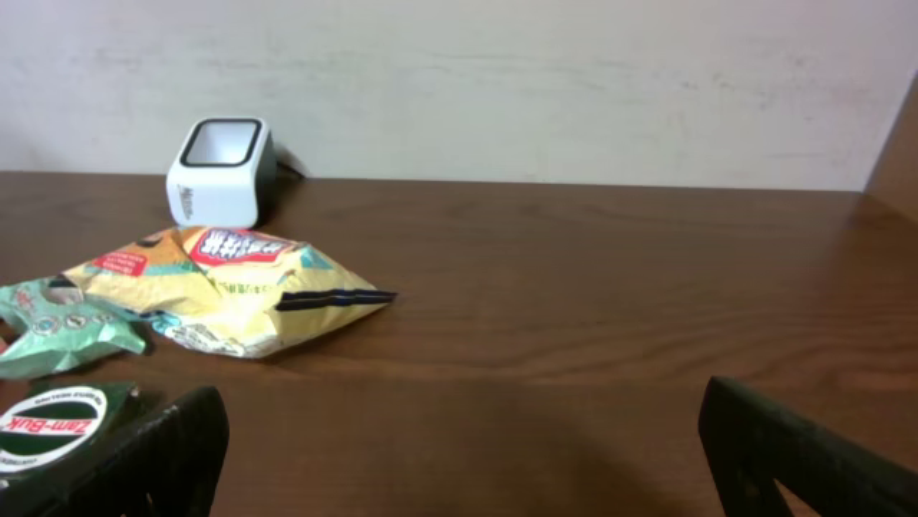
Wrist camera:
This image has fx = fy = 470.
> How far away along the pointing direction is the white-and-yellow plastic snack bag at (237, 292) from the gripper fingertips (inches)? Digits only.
8.4
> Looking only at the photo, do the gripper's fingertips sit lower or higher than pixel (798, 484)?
higher
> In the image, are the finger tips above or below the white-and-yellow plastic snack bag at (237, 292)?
below
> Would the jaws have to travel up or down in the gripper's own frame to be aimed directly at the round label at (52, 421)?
down
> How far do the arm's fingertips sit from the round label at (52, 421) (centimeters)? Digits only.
28.3
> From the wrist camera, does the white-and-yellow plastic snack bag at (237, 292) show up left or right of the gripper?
left
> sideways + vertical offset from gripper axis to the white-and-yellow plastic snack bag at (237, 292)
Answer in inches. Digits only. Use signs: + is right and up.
(-6.1, -3.4)
